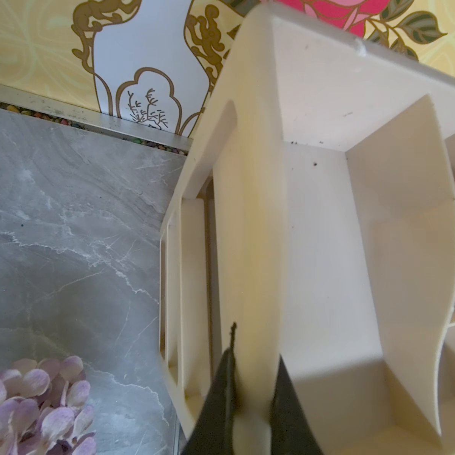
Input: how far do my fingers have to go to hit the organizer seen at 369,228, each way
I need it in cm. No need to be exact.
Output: Should be 9 cm to the right, 0 cm up and 10 cm forward.
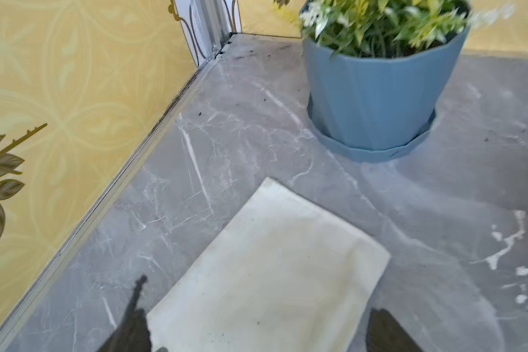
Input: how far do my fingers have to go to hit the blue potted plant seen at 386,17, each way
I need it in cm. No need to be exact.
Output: Should be 9 cm to the right, 6 cm up and 18 cm forward.
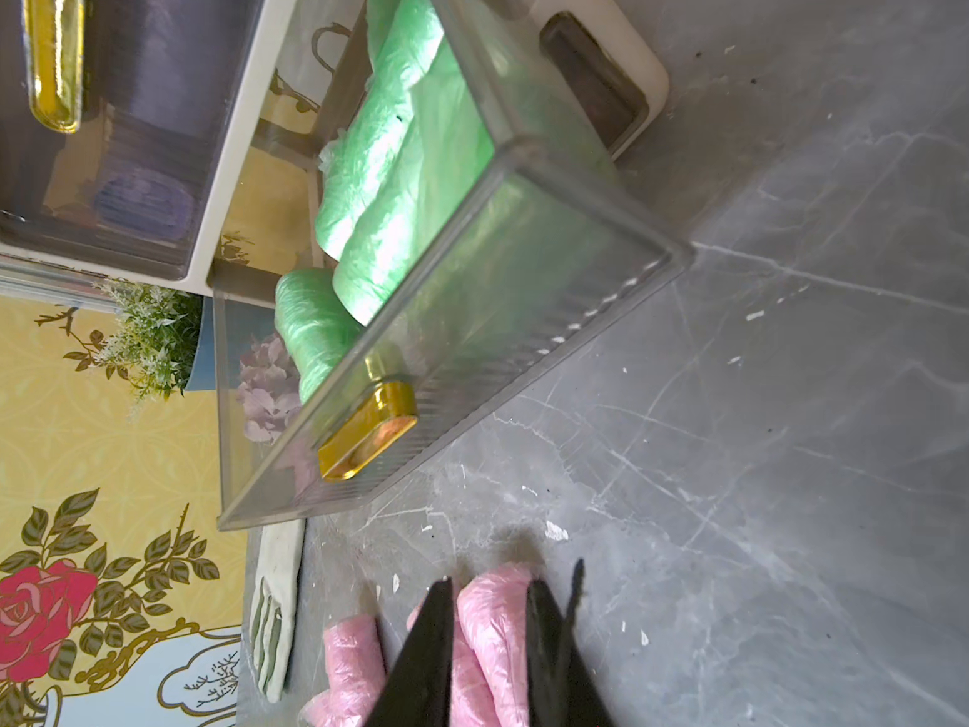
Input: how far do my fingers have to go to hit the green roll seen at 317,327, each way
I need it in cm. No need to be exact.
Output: Should be 7 cm to the left, 2 cm up and 10 cm forward.
